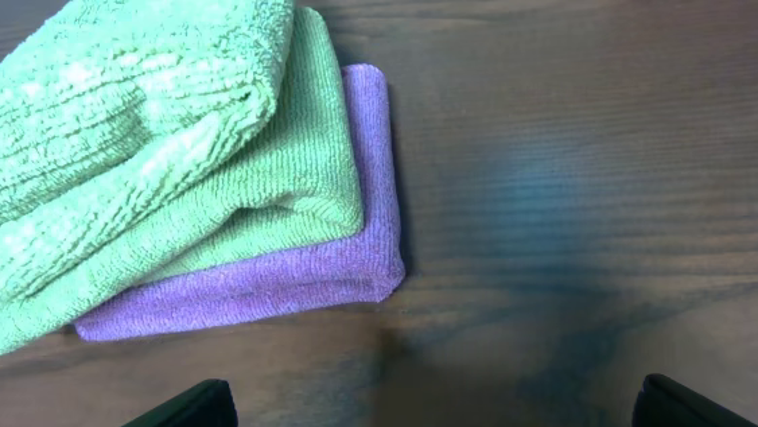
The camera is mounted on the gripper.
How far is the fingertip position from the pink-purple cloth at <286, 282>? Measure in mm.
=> Roughly 96 mm.
